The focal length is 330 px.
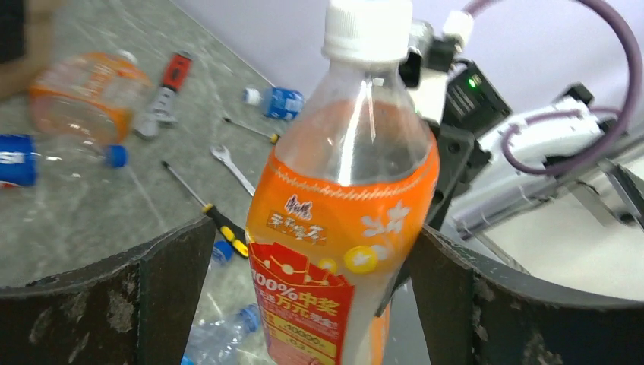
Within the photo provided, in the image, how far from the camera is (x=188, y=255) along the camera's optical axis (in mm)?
120

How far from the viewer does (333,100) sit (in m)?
0.116

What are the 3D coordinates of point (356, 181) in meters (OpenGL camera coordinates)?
(0.012, 0.001, -0.110)

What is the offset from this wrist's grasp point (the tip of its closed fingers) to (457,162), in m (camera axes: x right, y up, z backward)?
(0.092, 0.031, -0.056)

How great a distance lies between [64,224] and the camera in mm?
378

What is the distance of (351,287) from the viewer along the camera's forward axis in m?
0.126

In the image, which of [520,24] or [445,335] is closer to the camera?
[445,335]

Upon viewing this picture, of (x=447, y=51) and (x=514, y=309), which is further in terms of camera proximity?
(x=447, y=51)

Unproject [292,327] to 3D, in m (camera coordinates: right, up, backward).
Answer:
(-0.014, -0.067, -0.153)

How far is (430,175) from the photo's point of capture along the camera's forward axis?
4.87 inches

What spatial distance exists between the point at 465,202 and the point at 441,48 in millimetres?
353

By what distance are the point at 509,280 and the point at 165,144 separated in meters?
0.531

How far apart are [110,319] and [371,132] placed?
0.300 ft

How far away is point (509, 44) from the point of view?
1.982ft

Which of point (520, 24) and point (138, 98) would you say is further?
point (520, 24)

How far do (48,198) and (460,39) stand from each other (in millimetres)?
461

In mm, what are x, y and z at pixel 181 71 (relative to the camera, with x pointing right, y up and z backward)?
(-258, 210, -604)

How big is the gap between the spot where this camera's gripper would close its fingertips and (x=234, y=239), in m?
0.339

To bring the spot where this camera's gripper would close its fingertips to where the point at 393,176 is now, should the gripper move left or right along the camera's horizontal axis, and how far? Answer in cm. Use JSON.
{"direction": "right", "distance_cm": 3.1}

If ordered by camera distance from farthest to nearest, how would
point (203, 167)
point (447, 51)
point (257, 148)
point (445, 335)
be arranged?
point (257, 148) → point (203, 167) → point (447, 51) → point (445, 335)

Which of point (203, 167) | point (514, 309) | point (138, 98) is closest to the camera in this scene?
point (514, 309)

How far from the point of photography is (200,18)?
2.595 feet

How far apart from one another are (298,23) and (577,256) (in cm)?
97.9

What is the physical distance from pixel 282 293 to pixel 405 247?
0.178ft

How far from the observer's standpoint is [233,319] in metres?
0.421

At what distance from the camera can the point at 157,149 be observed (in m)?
0.501

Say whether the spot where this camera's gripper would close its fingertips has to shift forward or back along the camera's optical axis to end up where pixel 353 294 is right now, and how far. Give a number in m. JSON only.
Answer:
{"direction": "back", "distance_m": 0.021}
